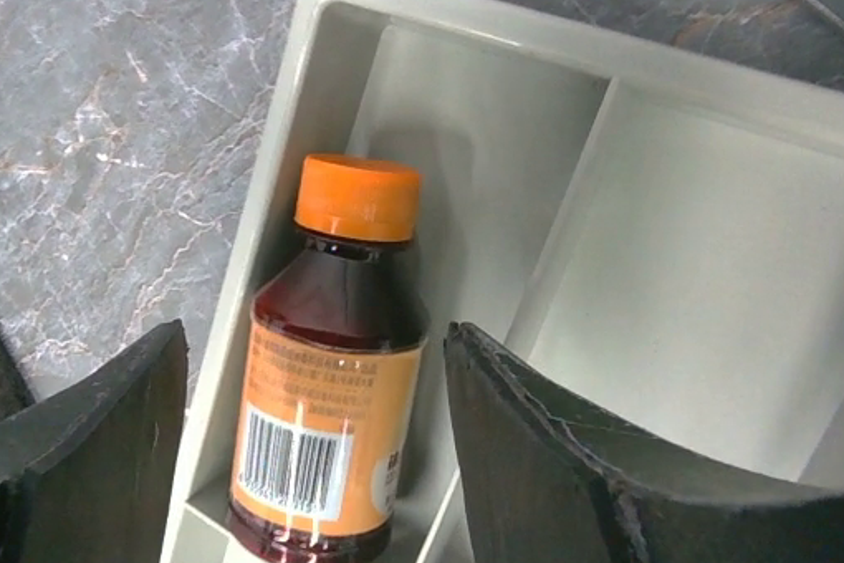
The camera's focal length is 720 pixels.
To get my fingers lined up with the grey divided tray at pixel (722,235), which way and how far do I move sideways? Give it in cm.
Right 9.1 centimeters
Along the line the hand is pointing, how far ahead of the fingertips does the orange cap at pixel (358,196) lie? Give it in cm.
3.0 centimeters
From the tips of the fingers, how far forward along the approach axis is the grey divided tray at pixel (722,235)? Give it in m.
0.022 meters
